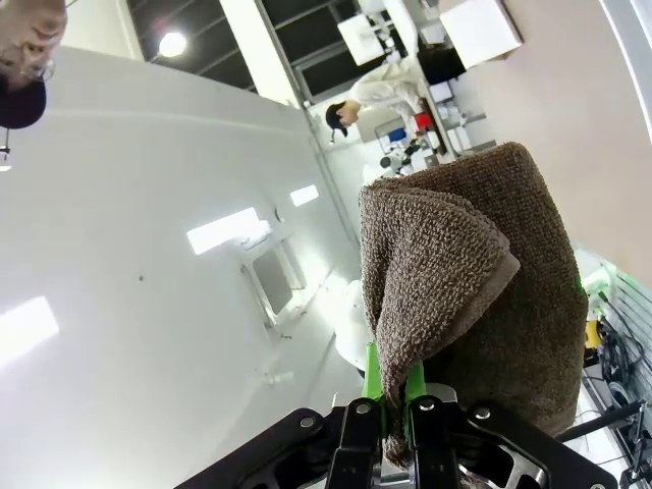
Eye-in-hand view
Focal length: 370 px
* **the towel at [458, 275] to the surface at [198, 335] straight line:** 2.2 m
* **estimated depth of the surface at [296, 330]:** 3.3 m
* **the towel at [458, 275] depth value:** 0.1 m
* **the surface at [121, 136] z-depth:** 2.0 m
* **est. distance the surface at [333, 228] to the surface at [175, 82]:** 3.0 m
* **estimated depth of the surface at [198, 335]:** 2.2 m
* **farther of the surface at [77, 272] and the surface at [175, 82]:** the surface at [175, 82]
* **camera depth of the surface at [333, 228]:** 5.2 m
